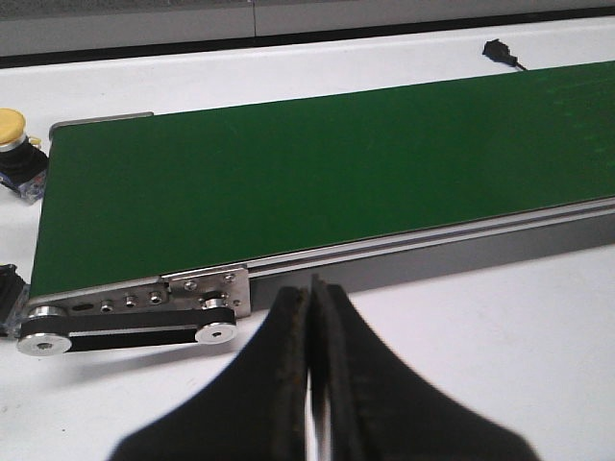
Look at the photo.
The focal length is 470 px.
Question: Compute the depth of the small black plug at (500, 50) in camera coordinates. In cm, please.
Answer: Depth: 55.7 centimetres.

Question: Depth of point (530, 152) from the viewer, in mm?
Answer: It's about 369 millimetres away.

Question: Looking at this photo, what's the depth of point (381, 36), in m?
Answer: That's 0.588 metres.

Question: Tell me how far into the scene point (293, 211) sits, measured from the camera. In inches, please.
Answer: Looks like 12.8 inches.

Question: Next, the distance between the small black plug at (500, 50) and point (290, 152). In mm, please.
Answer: I get 340 millimetres.

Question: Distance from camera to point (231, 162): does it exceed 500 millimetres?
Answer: No

